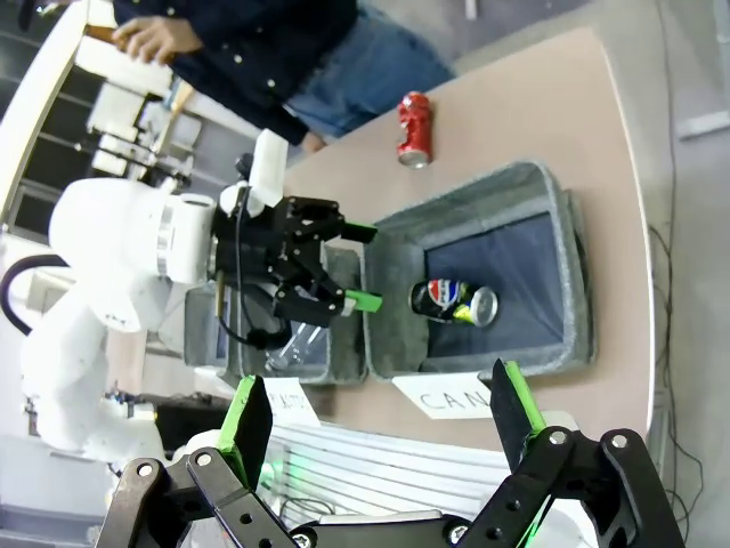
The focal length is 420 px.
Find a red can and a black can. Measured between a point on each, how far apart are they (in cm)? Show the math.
Red can: at (414, 109), depth ≈ 67.0 cm
Black can: at (447, 301), depth ≈ 52.5 cm
Gap in the image plane ≈ 32.4 cm
Depth gap = 67.0 - 52.5 = 14.5 cm
Total distance = √(gap in the image plane² + depth gap²) = √(32.4² + 14.5²) = 35.5 cm
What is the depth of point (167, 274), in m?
0.351
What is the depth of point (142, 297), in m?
0.364
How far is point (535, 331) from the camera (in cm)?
47.2
